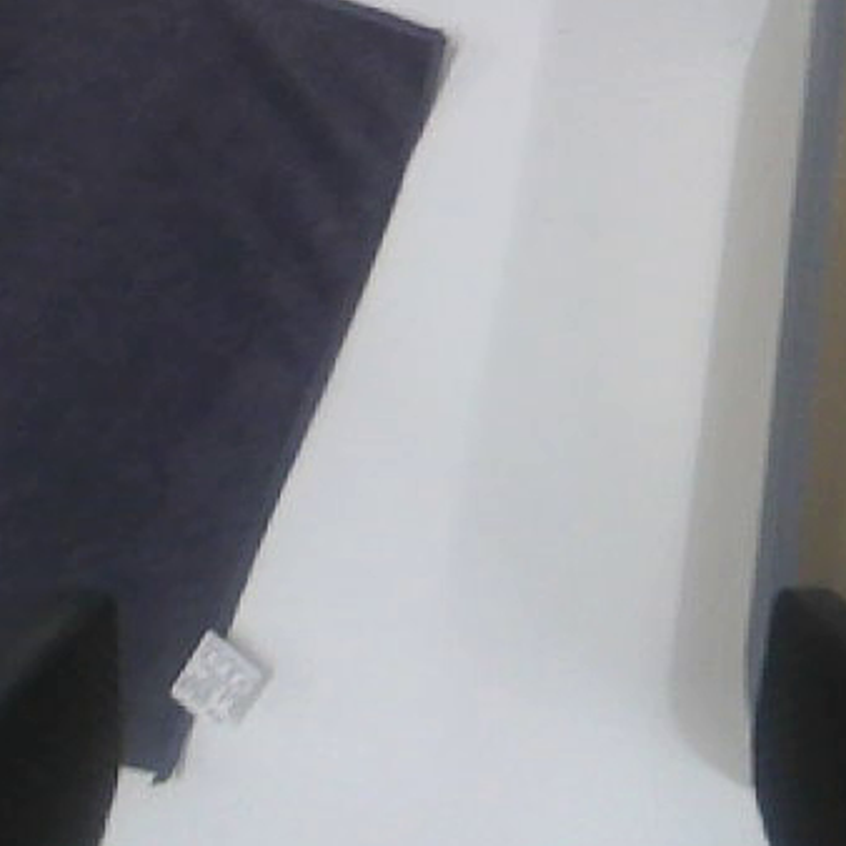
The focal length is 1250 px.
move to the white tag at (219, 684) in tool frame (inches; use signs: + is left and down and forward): [3, 8, 12]
